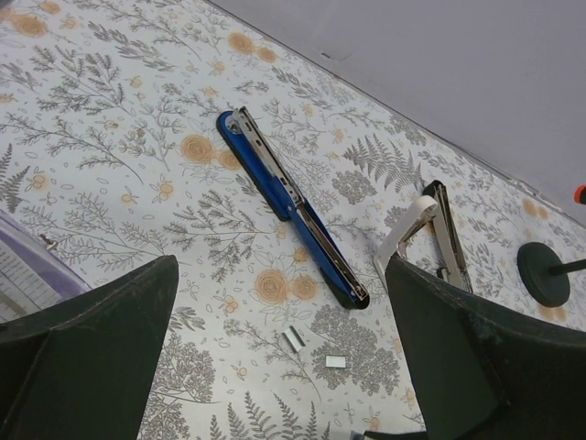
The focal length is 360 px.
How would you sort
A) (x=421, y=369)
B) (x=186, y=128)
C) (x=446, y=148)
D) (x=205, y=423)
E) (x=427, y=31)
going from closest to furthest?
(x=421, y=369) → (x=205, y=423) → (x=186, y=128) → (x=427, y=31) → (x=446, y=148)

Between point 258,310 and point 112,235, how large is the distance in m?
0.166

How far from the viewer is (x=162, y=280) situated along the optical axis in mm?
133

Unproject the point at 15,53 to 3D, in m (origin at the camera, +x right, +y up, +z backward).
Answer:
(-0.284, 0.178, -0.372)

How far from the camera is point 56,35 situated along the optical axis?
40.0cm

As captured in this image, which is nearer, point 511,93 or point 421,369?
point 421,369

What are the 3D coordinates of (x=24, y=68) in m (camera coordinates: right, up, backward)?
(-0.273, 0.162, -0.370)

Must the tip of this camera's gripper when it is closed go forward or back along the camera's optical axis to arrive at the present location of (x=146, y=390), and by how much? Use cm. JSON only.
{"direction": "back", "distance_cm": 3.1}

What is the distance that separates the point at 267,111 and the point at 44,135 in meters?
0.265

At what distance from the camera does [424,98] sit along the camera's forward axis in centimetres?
61.4

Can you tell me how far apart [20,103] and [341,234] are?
38.3 cm

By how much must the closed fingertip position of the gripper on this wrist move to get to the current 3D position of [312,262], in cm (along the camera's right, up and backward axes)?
(3.4, -2.9, -28.4)

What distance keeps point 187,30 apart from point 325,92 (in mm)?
218

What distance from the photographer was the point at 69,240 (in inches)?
12.98

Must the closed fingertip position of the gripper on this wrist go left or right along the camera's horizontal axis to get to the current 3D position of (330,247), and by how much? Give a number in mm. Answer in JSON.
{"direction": "right", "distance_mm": 53}

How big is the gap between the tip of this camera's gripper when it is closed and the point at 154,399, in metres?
0.241

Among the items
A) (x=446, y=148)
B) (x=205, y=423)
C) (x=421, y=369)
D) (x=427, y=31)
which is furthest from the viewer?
(x=446, y=148)

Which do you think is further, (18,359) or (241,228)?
(241,228)

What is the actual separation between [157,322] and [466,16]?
0.564 metres

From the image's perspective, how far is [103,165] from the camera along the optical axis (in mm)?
369

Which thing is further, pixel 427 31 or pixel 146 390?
pixel 427 31

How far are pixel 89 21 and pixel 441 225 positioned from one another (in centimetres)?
53.6

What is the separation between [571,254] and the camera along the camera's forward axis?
2.291ft

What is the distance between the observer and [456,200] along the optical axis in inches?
23.69

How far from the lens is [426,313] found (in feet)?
0.361

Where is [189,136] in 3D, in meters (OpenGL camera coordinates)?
(-0.115, 0.103, -0.425)

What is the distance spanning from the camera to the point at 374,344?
1.407 feet
